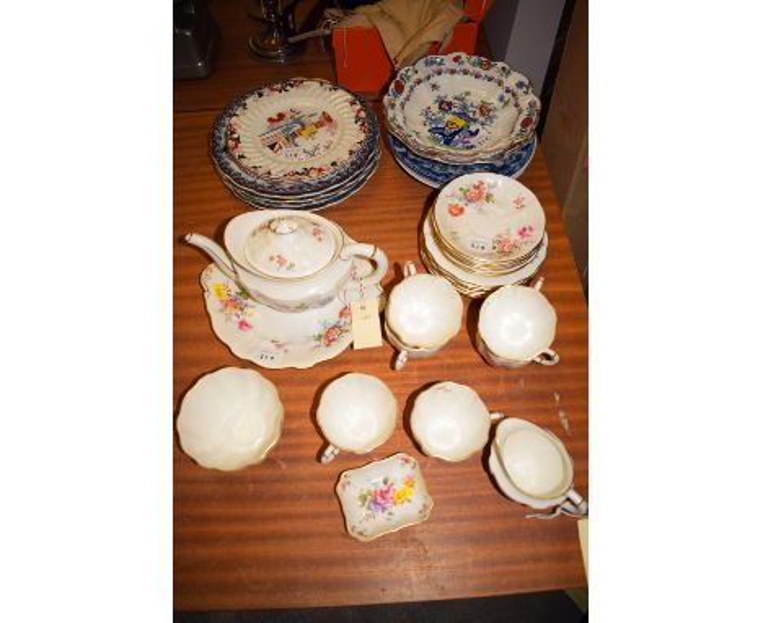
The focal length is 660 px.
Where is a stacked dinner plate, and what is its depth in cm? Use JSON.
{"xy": [295, 145], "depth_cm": 100.4}
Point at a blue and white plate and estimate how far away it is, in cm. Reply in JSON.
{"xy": [310, 201], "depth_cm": 94.3}
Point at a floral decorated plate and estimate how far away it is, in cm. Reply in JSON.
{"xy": [276, 326], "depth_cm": 83.7}
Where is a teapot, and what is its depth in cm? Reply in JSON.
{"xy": [292, 260], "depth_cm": 74.9}
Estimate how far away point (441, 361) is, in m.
0.859
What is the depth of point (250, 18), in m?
1.269
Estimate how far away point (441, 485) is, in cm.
78.3
